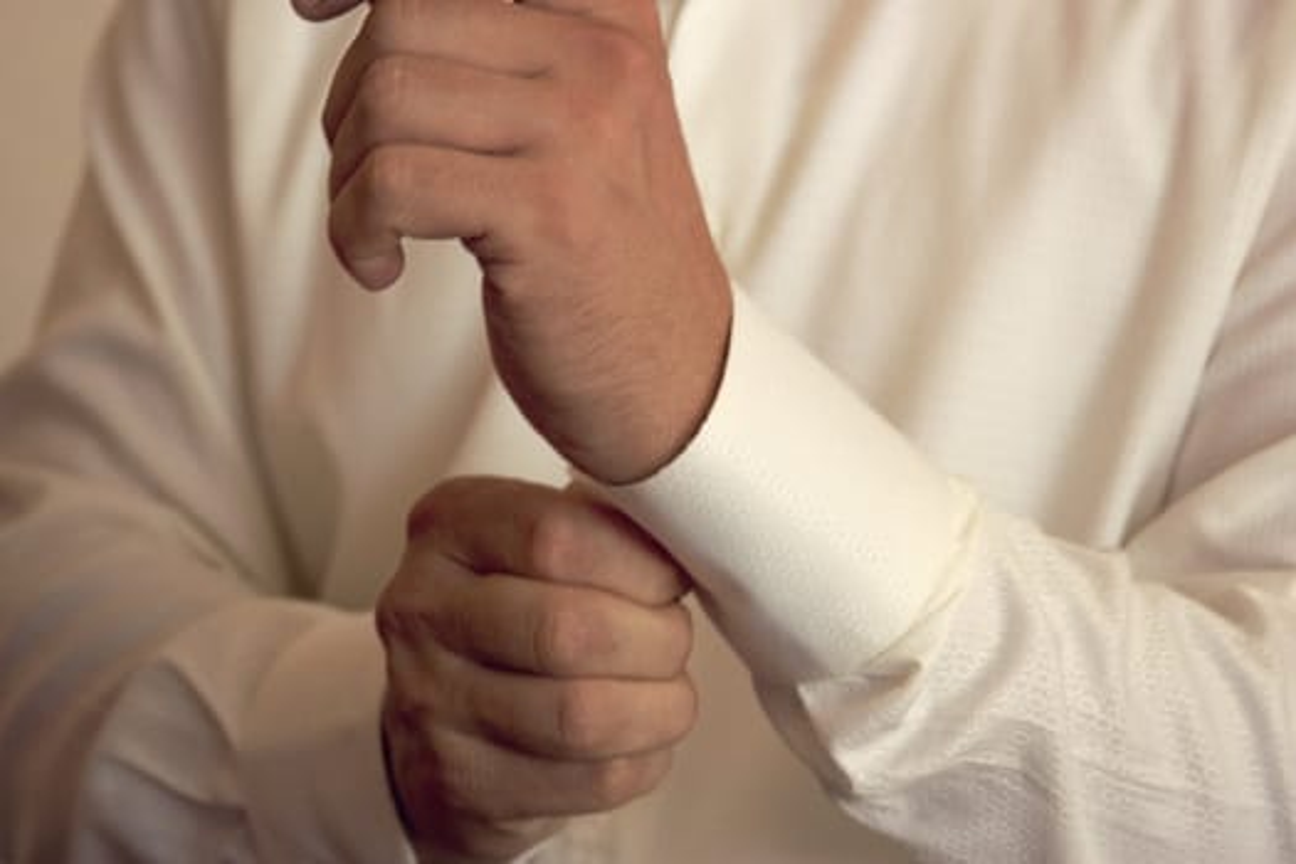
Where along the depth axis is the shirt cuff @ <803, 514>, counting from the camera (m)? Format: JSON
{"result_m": 0.857}
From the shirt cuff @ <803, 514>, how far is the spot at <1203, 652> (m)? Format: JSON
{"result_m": 0.142}
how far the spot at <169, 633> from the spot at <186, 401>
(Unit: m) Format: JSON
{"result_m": 0.111}
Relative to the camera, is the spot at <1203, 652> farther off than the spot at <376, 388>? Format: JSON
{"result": false}
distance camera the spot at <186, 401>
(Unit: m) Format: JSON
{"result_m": 1.190}
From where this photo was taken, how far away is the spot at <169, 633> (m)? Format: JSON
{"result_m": 1.121}
